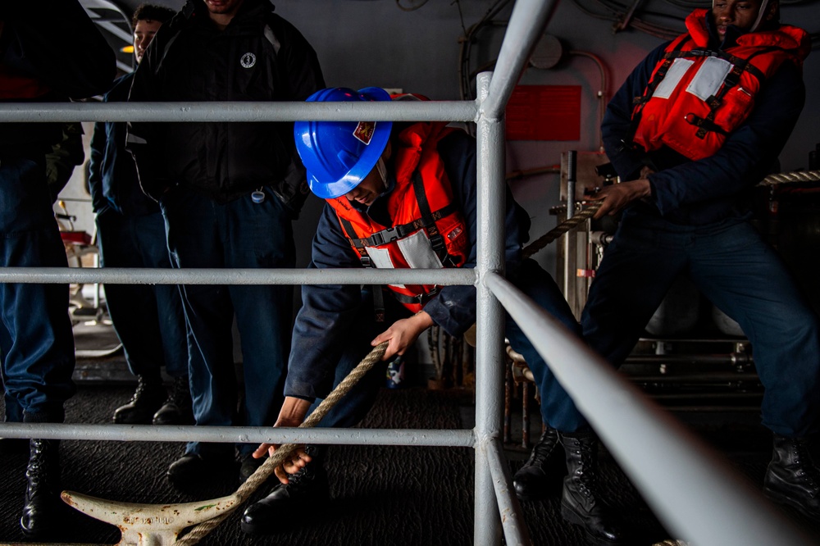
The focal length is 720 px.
1. in the picture how much farther away pixel (x=715, y=331) is than the sailor in orange life vest seen at (x=419, y=232)
(1) 0.73 metres (2) 0.36 metres (3) 0.18 metres (4) 1.47 metres
1
2. Which is the more faraway one, the blue hard hat or pixel (x=790, y=466)?
(1) pixel (x=790, y=466) (2) the blue hard hat
1
3. How far back from the lens is pixel (x=362, y=141)?
(1) 1.61 metres (2) 1.10 metres
1
4. Is it the case that pixel (x=242, y=25) is closer to the camera than the dark work trousers seen at (x=542, y=373)?
(1) Yes (2) No
2
5. What's the camera depth reading for the black boot seen at (x=42, y=489)?
(1) 3.60 metres (2) 1.74 metres (3) 7.43 metres
2
